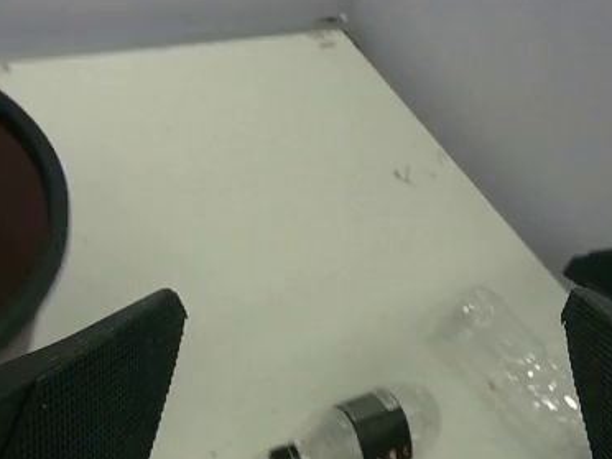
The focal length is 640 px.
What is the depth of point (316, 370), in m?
0.555
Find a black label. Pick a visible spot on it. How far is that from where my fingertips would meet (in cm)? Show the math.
Where the fingertips would meet: at (365, 338), depth ≈ 14.8 cm
Black label: at (380, 423), depth ≈ 47.9 cm
Forward = object depth − fingertip depth = 47.9 − 14.8 = 33.1 cm
Right of the fingertips ≈ -0.7 cm
Down from the fingertips ≈ 11.9 cm
Distance = √(forward² + right² + down²) = √(33.1² + (-0.7)² + 11.9²) = 35.2 cm
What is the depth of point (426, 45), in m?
0.868
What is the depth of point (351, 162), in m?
0.740
